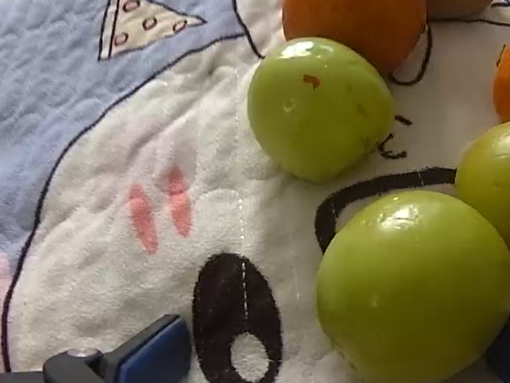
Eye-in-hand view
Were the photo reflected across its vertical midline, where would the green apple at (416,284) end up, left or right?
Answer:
Left
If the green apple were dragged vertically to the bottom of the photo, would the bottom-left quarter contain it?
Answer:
No
